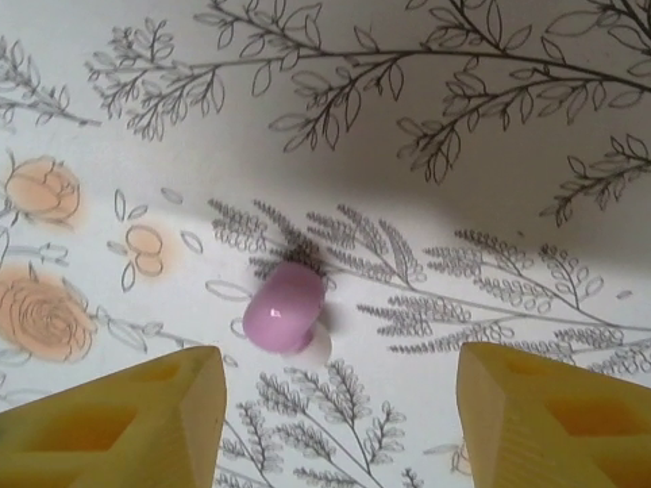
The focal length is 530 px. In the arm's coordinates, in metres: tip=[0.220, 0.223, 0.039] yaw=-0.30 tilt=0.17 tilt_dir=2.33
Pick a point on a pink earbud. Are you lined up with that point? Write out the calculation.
Pink earbud: pixel (281, 315)
Going straight down, the gripper lands at: (358, 278)
Offset right in the image ≈ -0.015 m
Offset up in the image ≈ -0.003 m
Image right, in the arm's axes = (cos(yaw), sin(yaw)) = (cos(-0.30), sin(-0.30)) = (0.955, -0.296)
Image up, in the arm's axes = (-sin(yaw), cos(yaw)) = (0.296, 0.955)
Move = offset right × image right + offset up × image up = -0.015 × (0.955, -0.296) + (-0.003) × (0.296, 0.955) = (-0.015, 0.002) m
New position = tip + move = (0.220, 0.223) + (-0.015, 0.002) = (0.205, 0.225) m
Distance to move = √((-0.015)² + 0.002²) = 0.015 m
Lined up (within 0.02 m)? 0.015 < 0.02, so yes
